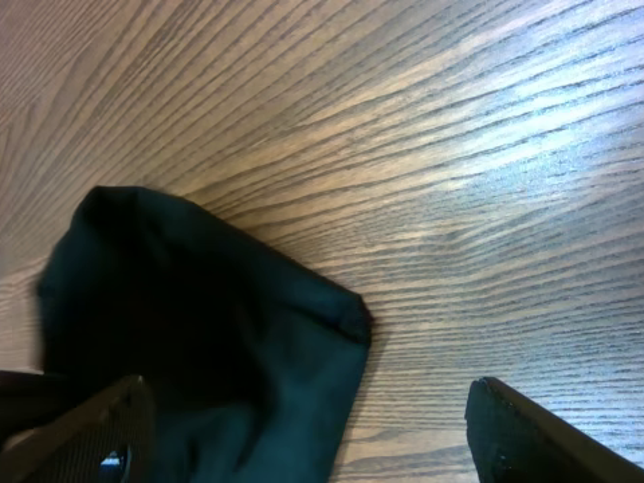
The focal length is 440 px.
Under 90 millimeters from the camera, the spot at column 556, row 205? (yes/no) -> no
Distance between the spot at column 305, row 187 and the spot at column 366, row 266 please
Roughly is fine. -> ~52 millimeters
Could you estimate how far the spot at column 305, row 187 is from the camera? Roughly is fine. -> ~227 millimeters
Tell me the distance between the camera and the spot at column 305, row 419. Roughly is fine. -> ~240 millimeters
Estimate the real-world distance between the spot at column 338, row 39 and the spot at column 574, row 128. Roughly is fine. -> ~108 millimeters
